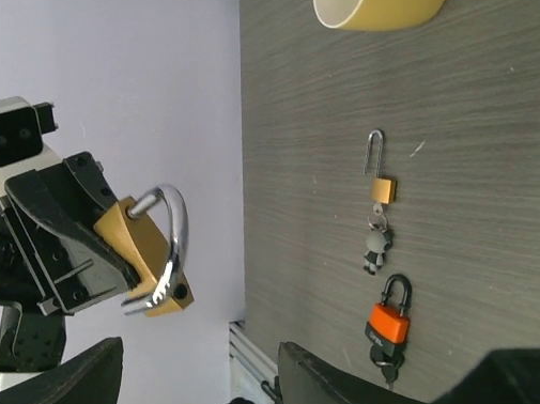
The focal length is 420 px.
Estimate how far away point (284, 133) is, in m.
0.695
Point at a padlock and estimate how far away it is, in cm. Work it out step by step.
Location: (388, 323)
Endpoints: (382, 351), (396, 275)
Span in the image = sqrt((396 - 382)^2 + (351 - 275)^2) = 77 px
Real span: about 9.1 cm
Distance from the camera = focal length * real span / span in the image = 420 * 9.1 / 77 = 49.6 cm
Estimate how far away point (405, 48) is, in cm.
43.5
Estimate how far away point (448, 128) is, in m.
0.399
